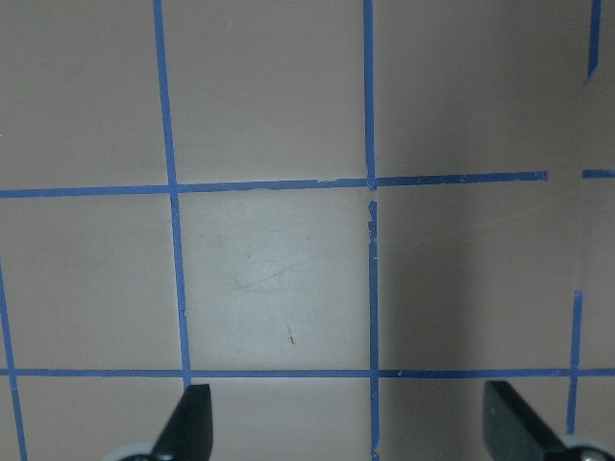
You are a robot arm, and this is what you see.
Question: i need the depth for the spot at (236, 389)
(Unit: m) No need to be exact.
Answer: The camera is 0.57 m from the spot at (236, 389).

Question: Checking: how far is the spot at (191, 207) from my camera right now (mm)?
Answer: I'd say 543 mm.

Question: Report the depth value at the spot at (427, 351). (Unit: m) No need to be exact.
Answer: Approximately 0.55 m.

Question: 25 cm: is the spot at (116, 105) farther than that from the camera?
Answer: yes

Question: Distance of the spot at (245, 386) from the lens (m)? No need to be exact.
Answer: About 0.57 m.

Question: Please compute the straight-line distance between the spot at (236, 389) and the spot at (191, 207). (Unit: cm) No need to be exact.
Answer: It comes to 24 cm.

